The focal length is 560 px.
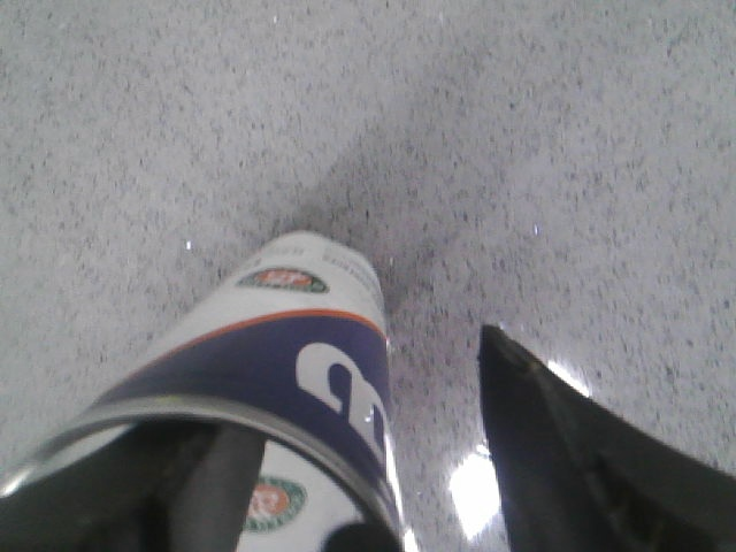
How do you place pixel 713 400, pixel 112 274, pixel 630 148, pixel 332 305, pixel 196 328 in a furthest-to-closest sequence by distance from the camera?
1. pixel 112 274
2. pixel 630 148
3. pixel 713 400
4. pixel 332 305
5. pixel 196 328

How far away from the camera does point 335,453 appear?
0.088 meters

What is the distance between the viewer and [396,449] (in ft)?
0.942

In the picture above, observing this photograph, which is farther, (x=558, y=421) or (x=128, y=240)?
(x=128, y=240)

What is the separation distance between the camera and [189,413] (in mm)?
83

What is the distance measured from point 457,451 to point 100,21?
1.078 ft

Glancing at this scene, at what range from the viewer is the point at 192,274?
12.49 inches

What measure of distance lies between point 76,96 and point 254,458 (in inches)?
12.51

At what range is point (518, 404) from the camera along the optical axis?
0.103 m

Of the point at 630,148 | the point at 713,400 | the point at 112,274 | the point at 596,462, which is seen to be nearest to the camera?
the point at 596,462

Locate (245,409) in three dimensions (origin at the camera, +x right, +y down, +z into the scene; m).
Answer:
(-0.019, 0.024, 0.086)

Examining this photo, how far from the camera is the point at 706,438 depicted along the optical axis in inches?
10.65

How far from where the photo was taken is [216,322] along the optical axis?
128 millimetres

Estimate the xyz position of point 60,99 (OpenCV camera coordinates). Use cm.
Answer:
(-18.8, -9.2, 34.7)

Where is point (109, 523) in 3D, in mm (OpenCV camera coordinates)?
(-28, 30, 62)

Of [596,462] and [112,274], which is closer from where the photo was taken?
[596,462]

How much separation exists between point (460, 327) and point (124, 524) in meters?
0.242

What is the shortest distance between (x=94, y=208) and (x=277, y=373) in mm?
275

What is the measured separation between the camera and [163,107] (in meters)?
0.337

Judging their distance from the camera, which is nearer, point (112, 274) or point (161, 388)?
point (161, 388)

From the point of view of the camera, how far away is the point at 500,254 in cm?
29.7

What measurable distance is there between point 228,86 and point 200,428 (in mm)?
283

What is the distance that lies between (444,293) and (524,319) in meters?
0.043
